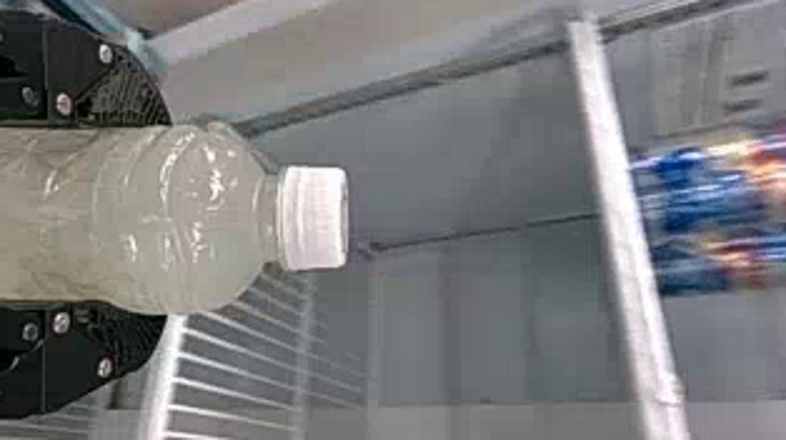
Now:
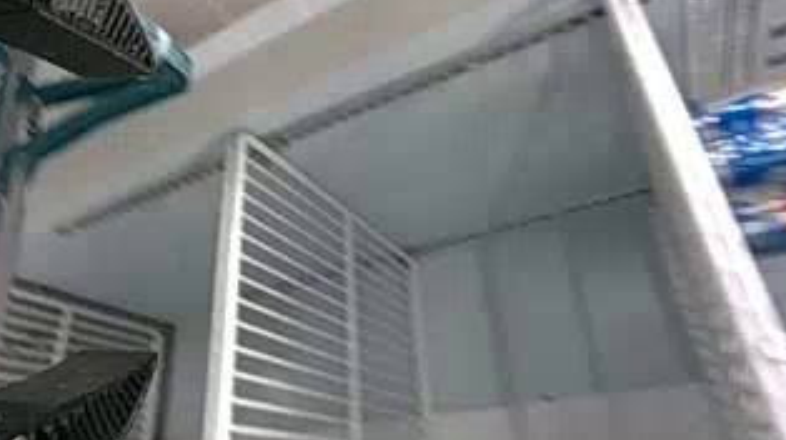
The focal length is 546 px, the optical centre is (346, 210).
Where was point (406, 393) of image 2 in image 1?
[354, 384]
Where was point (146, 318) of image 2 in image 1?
hidden
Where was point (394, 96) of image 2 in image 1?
[366, 100]
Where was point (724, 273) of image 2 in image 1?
[631, 315]
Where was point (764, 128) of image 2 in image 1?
[695, 181]
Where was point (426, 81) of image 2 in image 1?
[399, 89]
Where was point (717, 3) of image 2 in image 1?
[680, 49]
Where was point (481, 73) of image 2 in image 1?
[452, 88]
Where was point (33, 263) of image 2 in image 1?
hidden
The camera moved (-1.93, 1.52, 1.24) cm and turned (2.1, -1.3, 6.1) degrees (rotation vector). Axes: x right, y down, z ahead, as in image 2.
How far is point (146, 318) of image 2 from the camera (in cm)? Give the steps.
Same point in image 1: hidden, so can't triangulate
Estimated depth ≈ 85.7 cm
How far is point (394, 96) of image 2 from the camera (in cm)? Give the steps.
Same point in image 1: (366, 100)
Lens distortion: small
With the camera's turn undone = (366, 100) rotated by (-2.1, 1.3, -6.1) degrees = (368, 118)
Shift in x = 368 − 394 = -26 px
Pixels from centre = 368 − 346 = 22 px
Depth = (focal length × move right − pixels from centre × move ahead) ÷ shift = (546 × (-1.93) − 22 × 1.24) ÷ (-26) = (-1053.78 − 27.28) ÷ (-26) = -1081.06 ÷ (-26) = 41.6 cm
